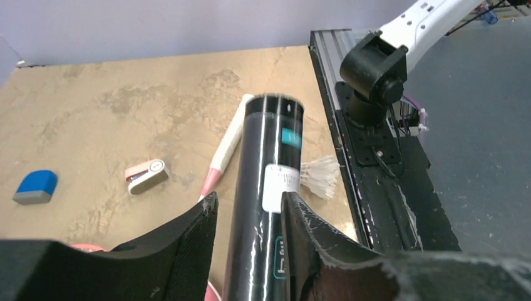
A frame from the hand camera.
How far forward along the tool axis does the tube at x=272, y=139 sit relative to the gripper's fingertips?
about 1.8 in
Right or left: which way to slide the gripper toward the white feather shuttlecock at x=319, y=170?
right
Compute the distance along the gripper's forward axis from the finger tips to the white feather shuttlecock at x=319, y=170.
about 7.4 in
